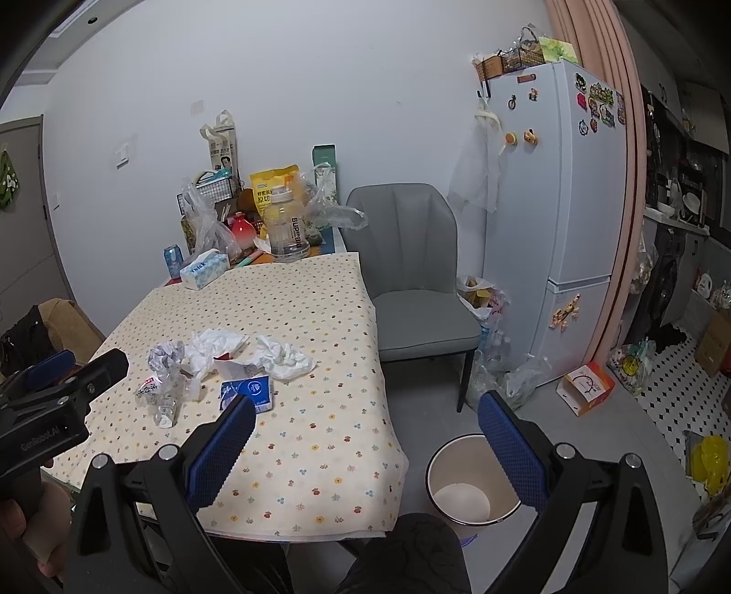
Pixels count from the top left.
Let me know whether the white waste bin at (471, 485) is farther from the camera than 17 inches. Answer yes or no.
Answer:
yes
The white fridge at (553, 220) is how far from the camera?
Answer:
815 millimeters
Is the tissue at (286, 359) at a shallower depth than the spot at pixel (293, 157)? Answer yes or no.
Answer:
yes
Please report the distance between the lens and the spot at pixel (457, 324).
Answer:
982 millimeters
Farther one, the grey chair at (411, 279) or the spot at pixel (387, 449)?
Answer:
the grey chair at (411, 279)
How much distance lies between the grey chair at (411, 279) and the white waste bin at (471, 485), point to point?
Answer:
866 millimeters
